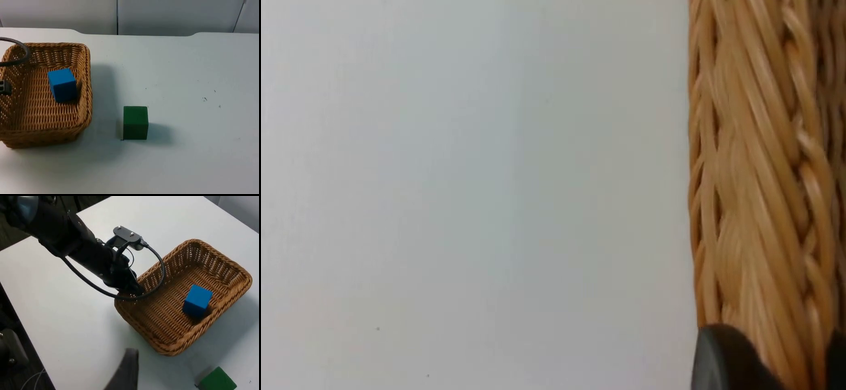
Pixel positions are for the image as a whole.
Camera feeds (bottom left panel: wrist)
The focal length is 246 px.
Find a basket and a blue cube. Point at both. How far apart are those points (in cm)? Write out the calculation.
Basket: at (162, 317), depth ≈ 60.5 cm
Blue cube: at (197, 300), depth ≈ 55.9 cm
Offset across the image ≈ 8.5 cm
Depth offset = 60.5 - 55.9 = 4.6 cm
Distance = √(offset across the image² + depth offset²) = √(8.5² + 4.6²) = 9.7 cm
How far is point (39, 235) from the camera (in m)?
0.344
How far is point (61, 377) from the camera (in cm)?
55.2
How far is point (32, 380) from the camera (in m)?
1.377
